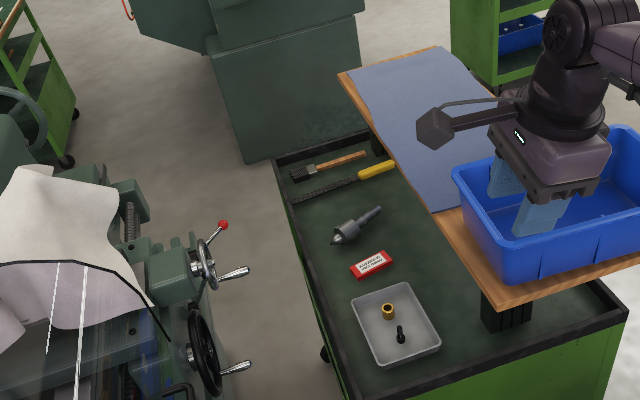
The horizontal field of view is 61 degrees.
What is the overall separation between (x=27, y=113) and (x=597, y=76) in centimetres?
322.5

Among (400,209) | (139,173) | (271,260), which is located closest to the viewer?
(400,209)

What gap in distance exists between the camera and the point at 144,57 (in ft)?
14.60

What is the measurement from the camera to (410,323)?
3.321ft

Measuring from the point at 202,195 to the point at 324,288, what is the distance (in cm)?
186.7

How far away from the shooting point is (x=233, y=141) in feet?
10.56

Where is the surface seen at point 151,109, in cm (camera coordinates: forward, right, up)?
(372.1, -115.2, 61.9)

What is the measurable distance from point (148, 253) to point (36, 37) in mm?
2815

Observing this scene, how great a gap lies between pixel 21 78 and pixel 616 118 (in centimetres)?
311.6

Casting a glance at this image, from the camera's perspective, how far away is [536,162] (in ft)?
1.44

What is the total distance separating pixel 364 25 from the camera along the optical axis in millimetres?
4166

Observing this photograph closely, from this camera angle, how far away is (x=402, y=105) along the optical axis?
3.840 feet

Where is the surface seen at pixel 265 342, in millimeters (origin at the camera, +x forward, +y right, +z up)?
(2076, -208, -543)

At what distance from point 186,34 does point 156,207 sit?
0.90 metres

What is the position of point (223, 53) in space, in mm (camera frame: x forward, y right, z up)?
(2590, -459, 697)

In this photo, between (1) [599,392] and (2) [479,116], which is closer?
(2) [479,116]

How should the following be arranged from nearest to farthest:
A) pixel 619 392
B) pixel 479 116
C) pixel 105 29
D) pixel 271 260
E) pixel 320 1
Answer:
1. pixel 479 116
2. pixel 619 392
3. pixel 271 260
4. pixel 320 1
5. pixel 105 29

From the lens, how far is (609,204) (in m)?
0.84

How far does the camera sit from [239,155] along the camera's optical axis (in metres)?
3.09

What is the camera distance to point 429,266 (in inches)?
43.88

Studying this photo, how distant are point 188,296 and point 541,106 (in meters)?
0.83

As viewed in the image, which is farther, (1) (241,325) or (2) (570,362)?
(1) (241,325)
